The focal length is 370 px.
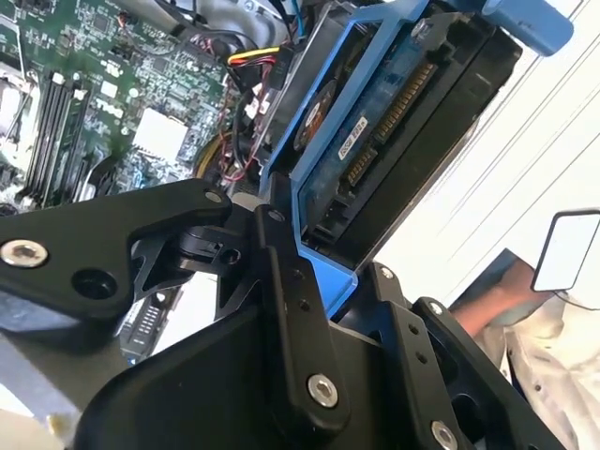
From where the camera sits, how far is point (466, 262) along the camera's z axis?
1.647 feet

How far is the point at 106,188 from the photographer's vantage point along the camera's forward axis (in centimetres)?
39.4

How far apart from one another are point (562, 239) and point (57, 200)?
74.0cm

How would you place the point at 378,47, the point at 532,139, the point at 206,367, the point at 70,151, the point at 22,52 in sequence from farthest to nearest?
the point at 532,139 > the point at 70,151 > the point at 22,52 > the point at 378,47 > the point at 206,367

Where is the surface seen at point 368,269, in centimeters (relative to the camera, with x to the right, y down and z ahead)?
(2.3, 1.5, 12.1)

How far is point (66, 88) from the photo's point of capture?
354 millimetres

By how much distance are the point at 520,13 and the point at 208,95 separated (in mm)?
320

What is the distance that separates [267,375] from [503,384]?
0.064m

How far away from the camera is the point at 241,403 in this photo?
0.063 m

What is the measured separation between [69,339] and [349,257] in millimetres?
81

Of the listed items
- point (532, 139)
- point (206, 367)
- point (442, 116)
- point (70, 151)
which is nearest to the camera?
point (206, 367)

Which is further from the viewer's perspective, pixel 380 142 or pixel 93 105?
pixel 93 105

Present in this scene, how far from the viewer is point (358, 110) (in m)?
0.130

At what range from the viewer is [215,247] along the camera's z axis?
0.339ft

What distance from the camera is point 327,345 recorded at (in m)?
0.074

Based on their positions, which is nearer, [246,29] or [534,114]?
[246,29]

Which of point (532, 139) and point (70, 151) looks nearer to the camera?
point (70, 151)

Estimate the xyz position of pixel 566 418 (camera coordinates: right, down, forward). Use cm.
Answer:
(52.0, 37.7, 71.5)

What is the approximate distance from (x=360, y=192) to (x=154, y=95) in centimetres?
32.0

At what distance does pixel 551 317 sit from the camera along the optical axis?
0.755m

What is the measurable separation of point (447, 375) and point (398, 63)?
9.4 centimetres

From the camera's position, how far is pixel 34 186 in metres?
0.400

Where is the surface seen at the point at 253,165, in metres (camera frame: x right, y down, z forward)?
(-0.038, -0.049, 0.310)
